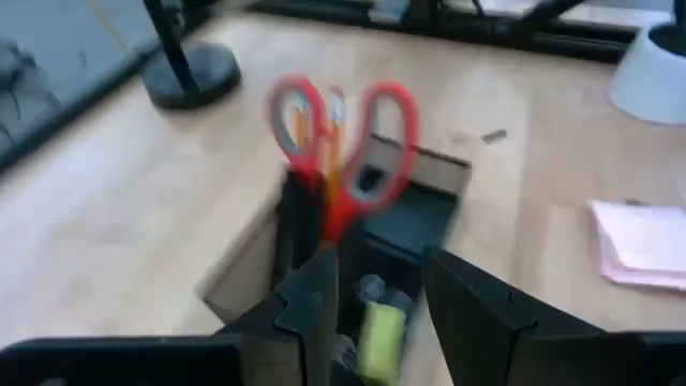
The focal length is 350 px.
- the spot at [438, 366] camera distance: 251 millimetres
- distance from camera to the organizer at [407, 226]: 326 millimetres
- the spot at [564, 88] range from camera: 452 millimetres
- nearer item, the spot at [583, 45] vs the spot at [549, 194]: the spot at [549, 194]
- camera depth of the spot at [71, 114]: 457 millimetres
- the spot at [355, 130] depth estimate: 420 millimetres
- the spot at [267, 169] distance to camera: 385 millimetres
